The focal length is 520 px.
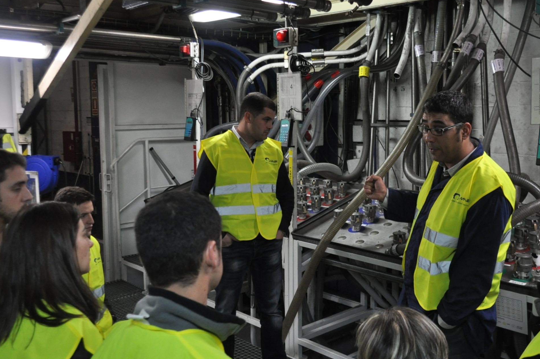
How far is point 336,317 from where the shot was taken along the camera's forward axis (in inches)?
155

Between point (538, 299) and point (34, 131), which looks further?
point (34, 131)

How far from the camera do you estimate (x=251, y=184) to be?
119 inches

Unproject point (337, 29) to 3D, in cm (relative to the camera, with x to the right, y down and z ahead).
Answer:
(67, -148, 508)

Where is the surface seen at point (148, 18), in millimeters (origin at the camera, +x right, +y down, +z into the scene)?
(-1210, -1603, 5191)

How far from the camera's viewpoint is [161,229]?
1.17 meters

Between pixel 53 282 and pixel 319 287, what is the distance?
9.55ft

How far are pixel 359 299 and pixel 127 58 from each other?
3.44m

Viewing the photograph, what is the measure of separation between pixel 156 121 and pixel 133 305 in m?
2.05

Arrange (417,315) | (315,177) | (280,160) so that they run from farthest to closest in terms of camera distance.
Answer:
(315,177)
(280,160)
(417,315)

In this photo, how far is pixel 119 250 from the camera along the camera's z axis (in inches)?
229

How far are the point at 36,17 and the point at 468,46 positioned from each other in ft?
12.0

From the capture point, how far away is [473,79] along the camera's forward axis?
12.5ft

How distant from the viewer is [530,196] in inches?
149

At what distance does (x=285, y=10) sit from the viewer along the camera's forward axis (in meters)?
3.32

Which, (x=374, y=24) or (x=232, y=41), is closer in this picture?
(x=374, y=24)

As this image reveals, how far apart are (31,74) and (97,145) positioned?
3.55 feet

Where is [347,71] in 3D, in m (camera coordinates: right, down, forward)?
(0.66, -0.91, 4.35)

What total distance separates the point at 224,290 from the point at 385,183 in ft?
6.66

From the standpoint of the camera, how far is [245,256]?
301cm

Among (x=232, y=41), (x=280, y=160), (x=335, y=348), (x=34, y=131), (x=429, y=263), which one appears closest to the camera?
(x=429, y=263)

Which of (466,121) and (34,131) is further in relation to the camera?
(34,131)

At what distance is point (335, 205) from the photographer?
3.90 metres
